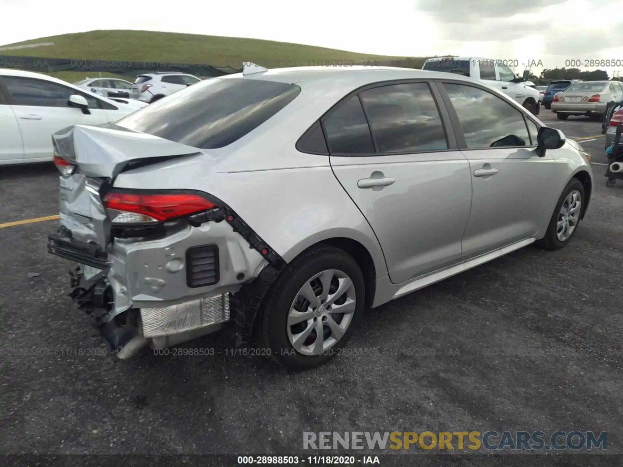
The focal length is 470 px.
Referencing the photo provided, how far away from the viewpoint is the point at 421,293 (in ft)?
12.3

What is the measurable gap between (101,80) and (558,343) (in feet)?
61.5

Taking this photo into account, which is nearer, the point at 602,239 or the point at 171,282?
the point at 171,282

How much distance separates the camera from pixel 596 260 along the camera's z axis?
14.6ft

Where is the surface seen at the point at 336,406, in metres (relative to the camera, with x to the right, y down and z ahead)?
(0.13, 0.91, 2.49)

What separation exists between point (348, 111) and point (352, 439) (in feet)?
5.82

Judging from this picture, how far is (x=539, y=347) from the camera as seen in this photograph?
306cm

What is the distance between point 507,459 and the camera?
2.20 meters

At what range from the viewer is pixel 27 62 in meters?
31.5

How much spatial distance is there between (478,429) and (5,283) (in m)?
3.47

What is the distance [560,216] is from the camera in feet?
14.7

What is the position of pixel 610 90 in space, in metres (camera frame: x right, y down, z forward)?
(10.45, -5.01, 16.52)

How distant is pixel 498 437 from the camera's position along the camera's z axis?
2314 millimetres

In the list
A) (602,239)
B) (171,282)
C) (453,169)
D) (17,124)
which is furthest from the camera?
(17,124)

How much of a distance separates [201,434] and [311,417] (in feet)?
1.78

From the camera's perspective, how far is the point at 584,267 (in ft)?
14.1

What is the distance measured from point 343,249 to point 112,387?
1.47m

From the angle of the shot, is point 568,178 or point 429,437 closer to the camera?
point 429,437

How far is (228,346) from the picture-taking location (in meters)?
2.95

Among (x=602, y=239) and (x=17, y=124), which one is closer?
(x=602, y=239)

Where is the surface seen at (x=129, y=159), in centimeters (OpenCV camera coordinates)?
(-81, -33, 212)

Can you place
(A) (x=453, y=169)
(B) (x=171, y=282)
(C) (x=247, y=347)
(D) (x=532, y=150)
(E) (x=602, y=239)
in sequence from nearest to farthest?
(B) (x=171, y=282), (C) (x=247, y=347), (A) (x=453, y=169), (D) (x=532, y=150), (E) (x=602, y=239)

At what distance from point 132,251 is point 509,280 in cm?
314
